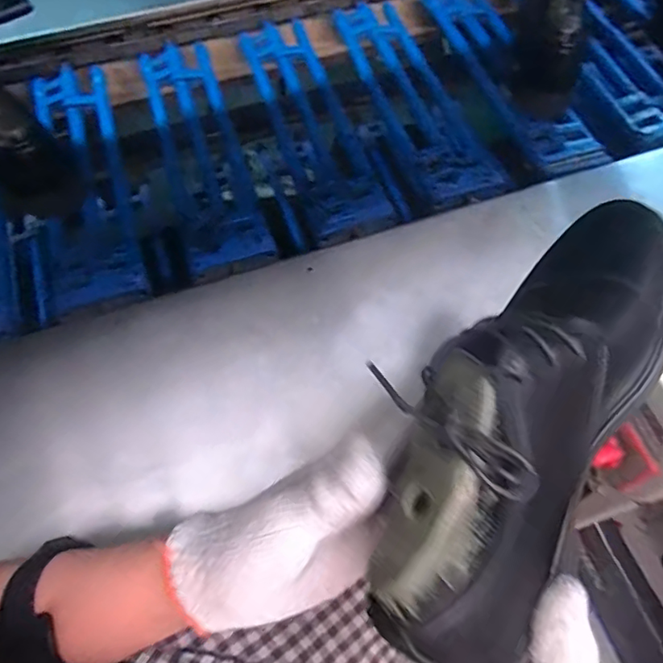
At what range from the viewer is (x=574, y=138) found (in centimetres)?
65.4

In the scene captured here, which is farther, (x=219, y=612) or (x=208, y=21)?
(x=208, y=21)

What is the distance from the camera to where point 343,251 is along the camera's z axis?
1.810ft

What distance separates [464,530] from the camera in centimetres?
21.5

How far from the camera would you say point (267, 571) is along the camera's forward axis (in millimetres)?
244

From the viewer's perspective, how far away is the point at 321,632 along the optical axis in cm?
47.9

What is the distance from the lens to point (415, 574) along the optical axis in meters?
0.211

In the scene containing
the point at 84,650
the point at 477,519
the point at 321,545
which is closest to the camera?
the point at 477,519

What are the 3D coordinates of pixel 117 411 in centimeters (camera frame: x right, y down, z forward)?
(-19.3, 7.2, 50.1)

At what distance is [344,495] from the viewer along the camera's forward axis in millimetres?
213

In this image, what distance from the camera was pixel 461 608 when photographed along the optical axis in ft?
0.705

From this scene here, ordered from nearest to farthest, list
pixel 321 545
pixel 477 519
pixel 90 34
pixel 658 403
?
1. pixel 477 519
2. pixel 321 545
3. pixel 658 403
4. pixel 90 34

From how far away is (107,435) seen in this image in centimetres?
49.2

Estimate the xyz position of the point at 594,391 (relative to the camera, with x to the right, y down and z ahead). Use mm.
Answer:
(124, 28, 248)

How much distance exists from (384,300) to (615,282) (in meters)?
0.255

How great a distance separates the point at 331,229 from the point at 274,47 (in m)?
0.328

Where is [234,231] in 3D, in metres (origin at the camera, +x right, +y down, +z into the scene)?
(-0.107, -0.111, 0.603)

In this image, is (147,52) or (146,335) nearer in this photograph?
(146,335)

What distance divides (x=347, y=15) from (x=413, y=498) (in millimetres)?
743

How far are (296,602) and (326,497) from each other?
0.094 meters

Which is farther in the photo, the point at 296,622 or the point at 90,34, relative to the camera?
the point at 90,34

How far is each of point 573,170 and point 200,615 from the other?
0.596 m

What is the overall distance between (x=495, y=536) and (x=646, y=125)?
64.2 centimetres
